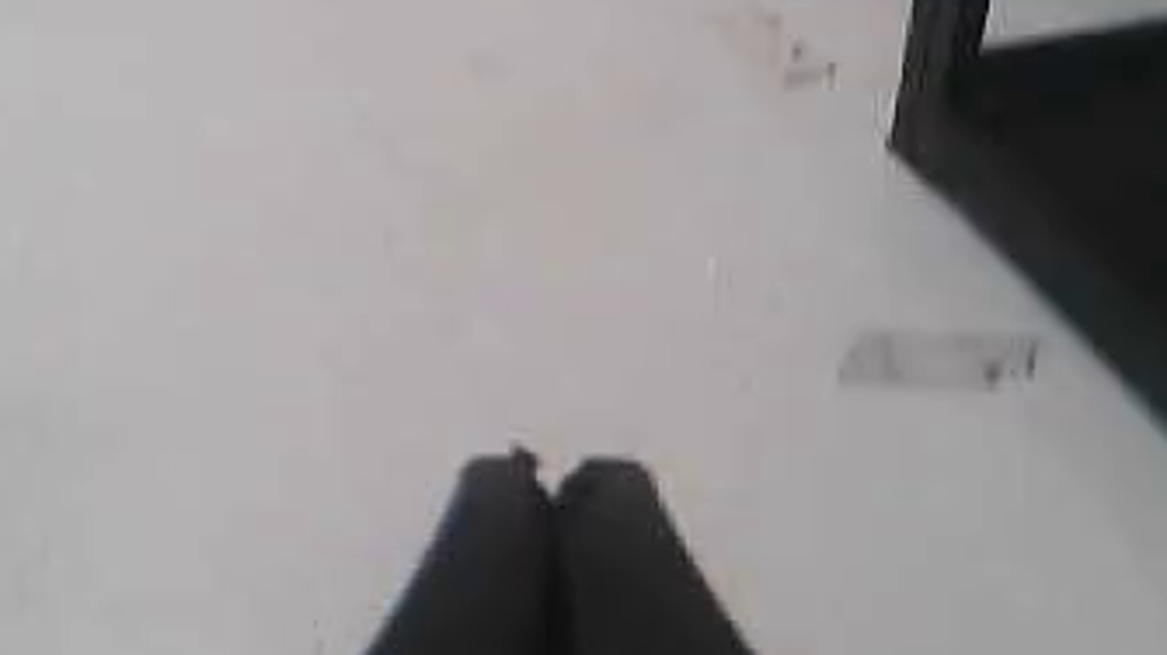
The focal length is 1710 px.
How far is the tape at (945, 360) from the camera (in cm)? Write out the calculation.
Actual span ≈ 4.7 cm
Opposite edges: (844, 358), (1039, 358)
Apparent span = 1039 - 844 = 195 px
Depth = focal length · actual span / apparent span = 1710 · 4.7 / 195 = 41.2 cm
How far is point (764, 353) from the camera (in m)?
0.416
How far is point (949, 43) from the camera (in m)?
0.468
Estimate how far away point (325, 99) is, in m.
0.522
